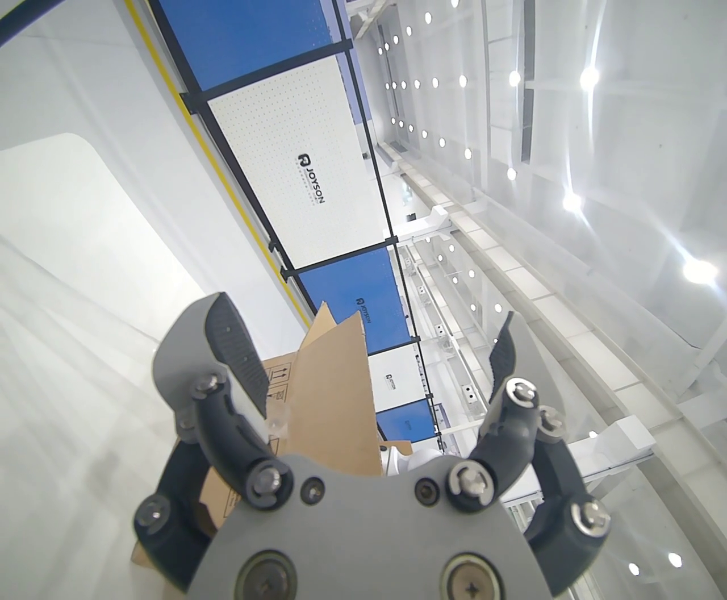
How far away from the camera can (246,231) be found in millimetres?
2085

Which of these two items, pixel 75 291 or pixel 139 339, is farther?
pixel 139 339

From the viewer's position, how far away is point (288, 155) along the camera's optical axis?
2.022m

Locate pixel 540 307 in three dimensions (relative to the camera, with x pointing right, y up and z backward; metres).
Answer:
(3.349, -0.155, -5.330)

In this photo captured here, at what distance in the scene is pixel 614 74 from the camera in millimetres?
3298

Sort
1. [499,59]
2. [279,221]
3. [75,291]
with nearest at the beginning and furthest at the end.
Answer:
1. [75,291]
2. [279,221]
3. [499,59]

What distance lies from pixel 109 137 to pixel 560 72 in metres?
5.815

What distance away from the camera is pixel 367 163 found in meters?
2.124

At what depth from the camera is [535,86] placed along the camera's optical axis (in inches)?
176.90

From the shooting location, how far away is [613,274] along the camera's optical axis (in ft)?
14.071

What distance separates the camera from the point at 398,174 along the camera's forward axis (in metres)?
8.604

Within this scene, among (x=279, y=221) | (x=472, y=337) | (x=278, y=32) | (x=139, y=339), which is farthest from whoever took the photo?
(x=472, y=337)

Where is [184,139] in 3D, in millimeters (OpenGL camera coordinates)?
(-1156, 992, -1607)

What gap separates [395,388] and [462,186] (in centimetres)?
597.2

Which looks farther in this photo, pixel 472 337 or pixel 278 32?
pixel 472 337

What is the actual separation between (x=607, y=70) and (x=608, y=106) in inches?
19.07

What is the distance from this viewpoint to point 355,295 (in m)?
2.865

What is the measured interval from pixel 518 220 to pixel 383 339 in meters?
4.558

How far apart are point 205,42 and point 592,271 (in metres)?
5.880

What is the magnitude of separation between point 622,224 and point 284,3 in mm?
5017

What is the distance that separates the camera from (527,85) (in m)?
4.578

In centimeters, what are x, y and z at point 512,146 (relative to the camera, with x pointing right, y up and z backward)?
(280.8, 306.9, -528.7)

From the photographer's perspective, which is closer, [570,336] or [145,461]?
[145,461]
